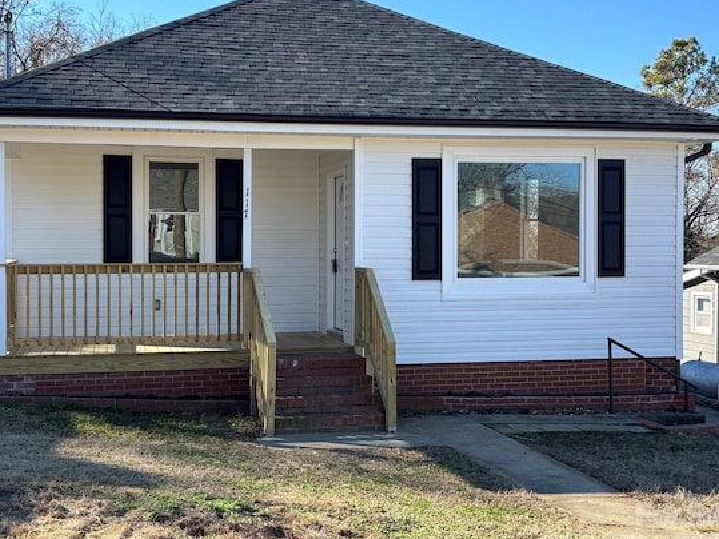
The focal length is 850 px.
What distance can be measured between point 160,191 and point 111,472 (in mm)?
5470

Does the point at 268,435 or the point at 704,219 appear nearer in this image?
the point at 268,435

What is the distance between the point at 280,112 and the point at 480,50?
404 centimetres

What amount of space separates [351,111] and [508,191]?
2.26m

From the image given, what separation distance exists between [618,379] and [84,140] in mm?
7178

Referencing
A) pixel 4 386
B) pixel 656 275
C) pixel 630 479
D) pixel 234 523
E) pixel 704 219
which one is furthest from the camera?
pixel 704 219

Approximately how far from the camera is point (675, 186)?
11.0 meters

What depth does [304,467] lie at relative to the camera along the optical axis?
7.21 metres

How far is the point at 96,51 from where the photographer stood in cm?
1076

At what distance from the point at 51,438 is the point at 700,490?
5726 mm

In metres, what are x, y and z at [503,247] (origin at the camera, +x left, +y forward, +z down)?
(-1.80, 10.64, -0.28)

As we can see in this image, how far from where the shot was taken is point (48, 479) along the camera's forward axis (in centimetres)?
622

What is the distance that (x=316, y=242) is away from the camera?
11.8m

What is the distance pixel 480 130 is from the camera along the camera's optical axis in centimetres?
1007

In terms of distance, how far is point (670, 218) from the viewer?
36.1 feet

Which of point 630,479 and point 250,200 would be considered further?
point 250,200

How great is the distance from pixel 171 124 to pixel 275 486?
14.9 ft

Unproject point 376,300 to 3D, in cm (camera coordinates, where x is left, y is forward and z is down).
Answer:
(-19, 939, 35)

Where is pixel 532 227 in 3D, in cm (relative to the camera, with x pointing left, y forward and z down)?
(-217, 1069, -53)

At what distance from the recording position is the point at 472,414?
33.5 ft

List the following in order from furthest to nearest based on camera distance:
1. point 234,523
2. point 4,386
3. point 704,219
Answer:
point 704,219 > point 4,386 > point 234,523

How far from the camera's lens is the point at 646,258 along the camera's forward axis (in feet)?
35.9

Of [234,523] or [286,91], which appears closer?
[234,523]
